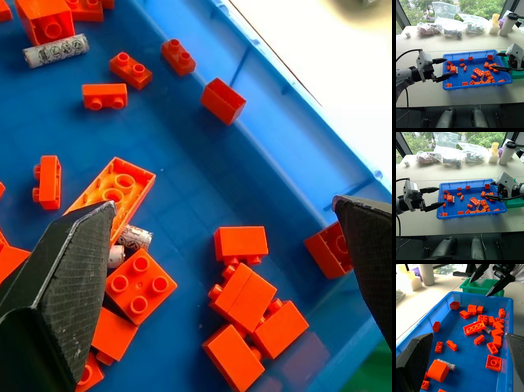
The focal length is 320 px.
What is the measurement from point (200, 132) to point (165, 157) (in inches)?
1.38

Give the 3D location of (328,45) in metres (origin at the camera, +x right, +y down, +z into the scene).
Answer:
(0.136, -0.156, 0.331)

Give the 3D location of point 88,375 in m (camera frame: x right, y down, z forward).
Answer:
(-0.049, 0.082, 0.146)

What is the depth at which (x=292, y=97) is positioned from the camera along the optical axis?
20.3cm

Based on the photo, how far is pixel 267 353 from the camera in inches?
6.55

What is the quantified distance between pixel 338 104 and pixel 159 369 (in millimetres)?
263

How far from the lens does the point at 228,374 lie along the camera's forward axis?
0.516ft

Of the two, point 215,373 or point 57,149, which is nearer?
point 215,373

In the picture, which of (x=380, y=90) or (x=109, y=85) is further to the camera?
(x=380, y=90)

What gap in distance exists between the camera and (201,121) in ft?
0.793

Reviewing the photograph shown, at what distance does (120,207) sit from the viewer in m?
0.181

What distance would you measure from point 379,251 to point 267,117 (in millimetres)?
163

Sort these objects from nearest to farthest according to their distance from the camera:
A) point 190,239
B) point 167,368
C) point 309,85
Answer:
point 167,368 → point 190,239 → point 309,85

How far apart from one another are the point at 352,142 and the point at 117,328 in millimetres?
168

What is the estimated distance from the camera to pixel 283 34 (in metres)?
0.322

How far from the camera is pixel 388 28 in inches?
14.30

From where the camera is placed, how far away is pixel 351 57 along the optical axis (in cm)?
33.0

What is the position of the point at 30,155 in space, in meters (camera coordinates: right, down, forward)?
(-0.105, -0.026, 0.203)

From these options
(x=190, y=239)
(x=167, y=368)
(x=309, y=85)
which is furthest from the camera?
(x=309, y=85)

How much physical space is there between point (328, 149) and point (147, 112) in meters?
0.127

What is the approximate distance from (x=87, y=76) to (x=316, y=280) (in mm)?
214

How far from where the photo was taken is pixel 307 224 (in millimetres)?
222

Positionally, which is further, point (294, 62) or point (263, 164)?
point (294, 62)
